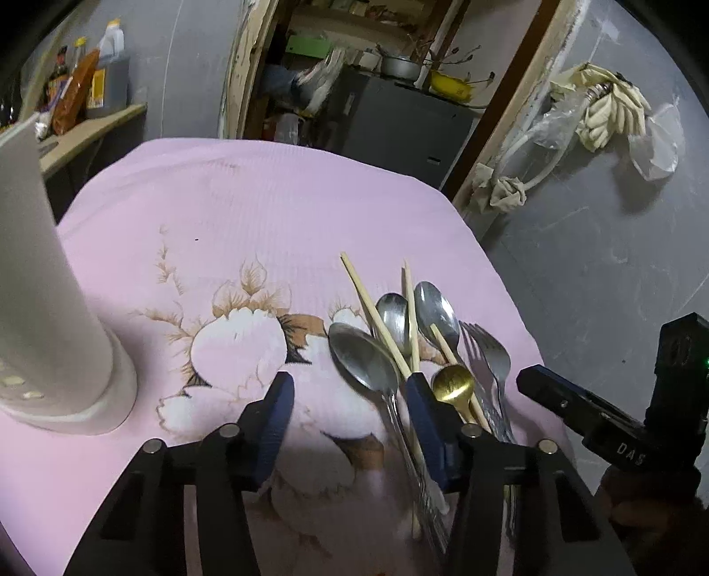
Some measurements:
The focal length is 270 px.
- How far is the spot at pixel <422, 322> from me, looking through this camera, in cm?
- Estimated at 19 cm.
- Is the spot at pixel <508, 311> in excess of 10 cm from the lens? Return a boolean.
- True
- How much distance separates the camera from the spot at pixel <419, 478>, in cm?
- Somewhere near 11 cm.
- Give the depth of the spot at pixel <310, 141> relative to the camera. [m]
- I'd say 1.37 m.
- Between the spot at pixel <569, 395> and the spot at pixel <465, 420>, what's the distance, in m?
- I get 0.07 m.
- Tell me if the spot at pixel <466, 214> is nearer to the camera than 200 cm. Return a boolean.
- True
